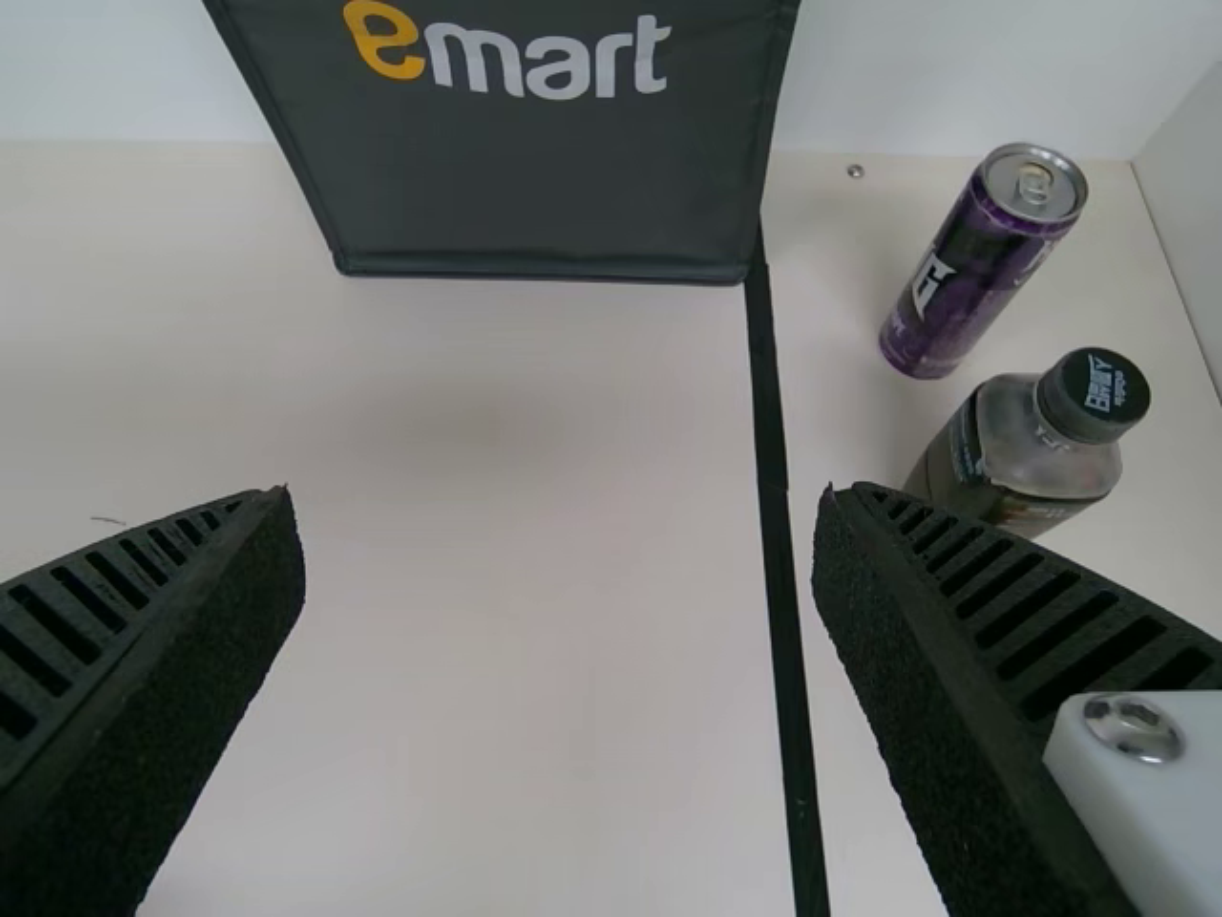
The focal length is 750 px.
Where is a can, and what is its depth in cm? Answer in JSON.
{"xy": [1020, 205], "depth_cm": 37.8}
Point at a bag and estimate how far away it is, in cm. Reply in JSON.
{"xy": [493, 138], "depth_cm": 39.8}
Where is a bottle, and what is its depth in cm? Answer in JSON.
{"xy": [1024, 457], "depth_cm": 34.1}
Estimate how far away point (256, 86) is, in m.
0.389
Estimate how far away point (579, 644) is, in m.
0.426
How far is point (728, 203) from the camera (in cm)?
46.4
